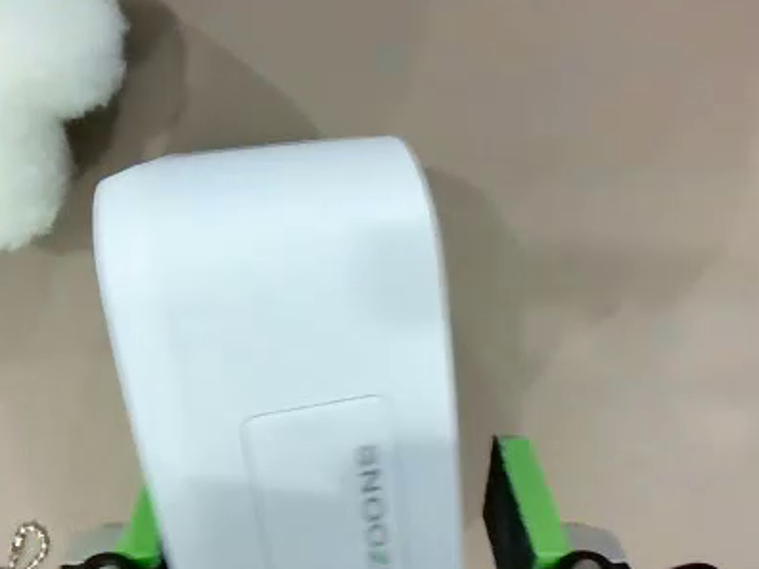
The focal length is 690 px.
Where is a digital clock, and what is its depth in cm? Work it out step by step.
Position in the image: (278, 384)
Edge pixels: (137, 451), (457, 419)
Size in the image = √((457 - 137)² + (451 - 419)²) = 322 px
Actual size ≈ 4.8 cm
Distance from the camera = focal length · actual size / size in the image = 690 · 4.8 / 322 = 10.3 cm
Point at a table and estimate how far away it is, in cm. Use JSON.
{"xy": [621, 115], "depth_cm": 16.0}
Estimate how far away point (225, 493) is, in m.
0.102
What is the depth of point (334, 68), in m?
0.153
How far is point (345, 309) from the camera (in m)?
0.098
